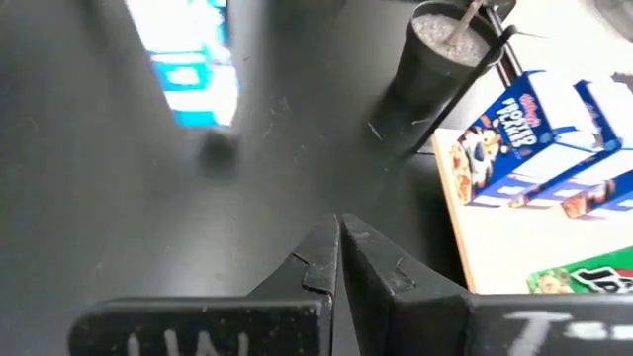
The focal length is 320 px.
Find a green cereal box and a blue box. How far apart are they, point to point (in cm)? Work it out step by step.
Green cereal box: pixel (600, 275), depth ≈ 24.0 cm
Blue box: pixel (528, 138), depth ≈ 25.2 cm
Offset in the image plane ≈ 11.4 cm
Depth offset = 25.2 − 24.0 = 1.2 cm
Straight-line distance = √(offset in the image plane² + depth offset²) = √(11.4² + 1.2²) = 11.5 cm
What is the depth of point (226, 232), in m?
0.314
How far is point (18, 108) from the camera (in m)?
0.334
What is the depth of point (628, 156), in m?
0.249
